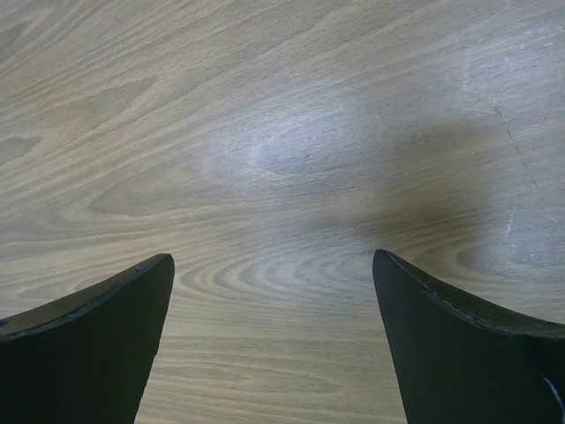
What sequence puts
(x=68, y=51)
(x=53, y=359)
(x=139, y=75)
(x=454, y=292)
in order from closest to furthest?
1. (x=53, y=359)
2. (x=454, y=292)
3. (x=139, y=75)
4. (x=68, y=51)

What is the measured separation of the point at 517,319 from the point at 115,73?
255mm

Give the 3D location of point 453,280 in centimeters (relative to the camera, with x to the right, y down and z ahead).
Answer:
(8.2, 3.2, 16.8)

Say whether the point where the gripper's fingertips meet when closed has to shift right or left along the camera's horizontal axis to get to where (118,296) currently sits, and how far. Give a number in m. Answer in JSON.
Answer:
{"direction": "left", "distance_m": 0.043}

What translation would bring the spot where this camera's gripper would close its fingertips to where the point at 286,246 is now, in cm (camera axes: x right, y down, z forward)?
(0.6, -0.1, 5.5)

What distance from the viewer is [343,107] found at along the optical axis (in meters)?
0.172

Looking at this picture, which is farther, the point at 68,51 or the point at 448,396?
the point at 68,51

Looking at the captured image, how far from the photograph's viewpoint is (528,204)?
5.82 inches

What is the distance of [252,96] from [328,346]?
15.1cm

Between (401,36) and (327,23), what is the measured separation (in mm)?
36

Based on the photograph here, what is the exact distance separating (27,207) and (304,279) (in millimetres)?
269

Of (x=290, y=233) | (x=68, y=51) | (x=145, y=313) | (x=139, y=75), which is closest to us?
(x=145, y=313)

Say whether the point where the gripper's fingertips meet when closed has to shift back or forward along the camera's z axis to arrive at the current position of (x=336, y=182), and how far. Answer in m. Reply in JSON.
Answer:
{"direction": "forward", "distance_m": 0.033}

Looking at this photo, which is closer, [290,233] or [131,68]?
[290,233]

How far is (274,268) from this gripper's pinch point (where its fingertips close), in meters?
0.064

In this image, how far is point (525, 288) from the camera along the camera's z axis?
0.510 feet

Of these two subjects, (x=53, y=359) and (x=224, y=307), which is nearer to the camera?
(x=53, y=359)

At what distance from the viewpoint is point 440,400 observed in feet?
0.284

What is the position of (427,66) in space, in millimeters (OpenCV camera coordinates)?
(63, -65, 152)

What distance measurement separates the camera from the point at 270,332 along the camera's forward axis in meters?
0.224

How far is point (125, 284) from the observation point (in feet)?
0.343

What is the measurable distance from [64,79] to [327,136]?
0.207 m

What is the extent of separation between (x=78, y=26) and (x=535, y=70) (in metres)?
0.270

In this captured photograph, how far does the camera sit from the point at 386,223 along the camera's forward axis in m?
0.176

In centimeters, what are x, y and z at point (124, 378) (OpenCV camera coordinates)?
(-4.8, 4.9, 10.4)

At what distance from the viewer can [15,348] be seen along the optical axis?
0.205ft

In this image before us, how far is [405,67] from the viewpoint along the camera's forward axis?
0.156 metres
